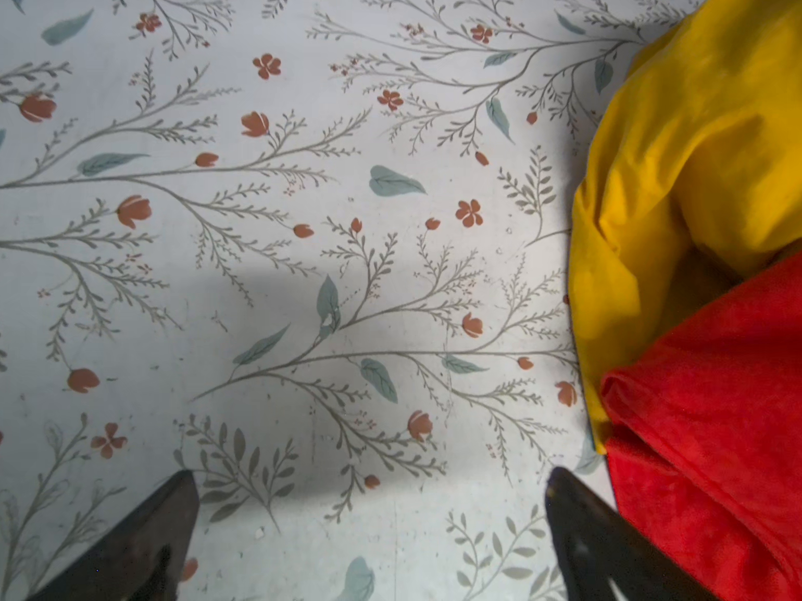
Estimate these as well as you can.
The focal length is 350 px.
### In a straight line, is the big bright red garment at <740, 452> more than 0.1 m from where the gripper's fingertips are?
Yep

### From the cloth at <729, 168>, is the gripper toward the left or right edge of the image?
left

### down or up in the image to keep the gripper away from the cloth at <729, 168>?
down

